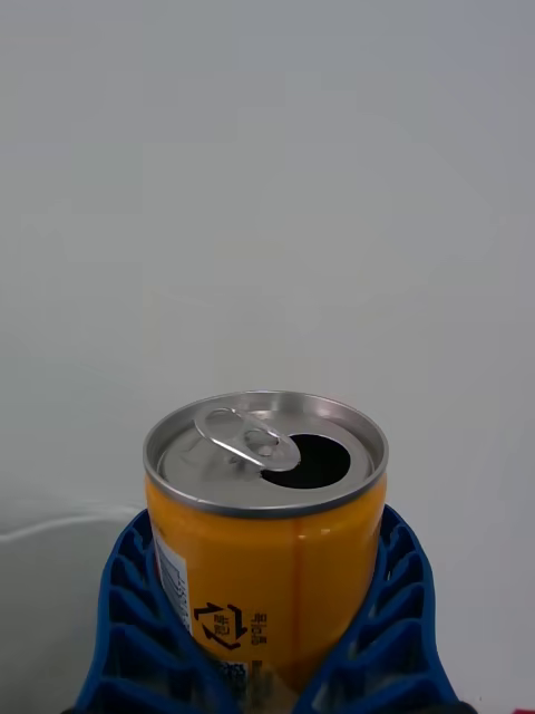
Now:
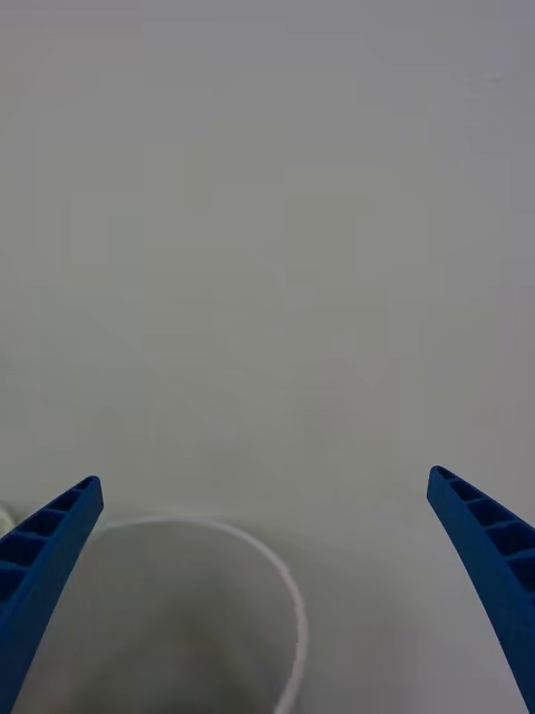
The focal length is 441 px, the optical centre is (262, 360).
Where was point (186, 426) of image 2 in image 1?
[132, 438]
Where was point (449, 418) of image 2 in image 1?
[418, 438]
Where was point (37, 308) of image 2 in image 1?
out of view
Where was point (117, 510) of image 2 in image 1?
[54, 521]
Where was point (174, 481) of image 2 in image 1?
[118, 493]
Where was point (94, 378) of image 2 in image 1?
[21, 383]
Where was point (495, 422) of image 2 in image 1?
[463, 443]
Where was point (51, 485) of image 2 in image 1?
out of view
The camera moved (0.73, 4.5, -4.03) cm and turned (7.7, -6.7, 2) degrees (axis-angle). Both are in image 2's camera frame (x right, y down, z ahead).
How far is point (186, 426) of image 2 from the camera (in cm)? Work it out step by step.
In image 1: (132, 438)
Lens distortion: small
Without the rotation = (132, 438) rotated by (-7.7, 6.7, -2) degrees = (187, 502)
Disparity in y = 502 - 426 = 76 px
Pixels from centre = 502 - 360 = 142 px
Depth = (focal length · move down - pixels from centre · move ahead) / disparity = (441 · 4.5 - 142 · (-4.03)) / 76 = (1984.5 - (-572.26)) / 76 = 2556.76 / 76 = 33.6 cm
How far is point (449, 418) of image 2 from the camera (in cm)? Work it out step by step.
In image 1: (418, 438)
Lens distortion: small
Without the rotation = (418, 438) rotated by (-7.7, 6.7, -2) degrees = (489, 500)
Disparity in y = 500 - 418 = 82 px
Pixels from centre = 500 - 360 = 140 px
Depth = (focal length · move down - pixels from centre · move ahead) / disparity = (441 · 4.5 - 140 · (-4.03)) / 82 = (1984.5 - (-564.2)) / 82 = 2548.7 / 82 = 31.1 cm
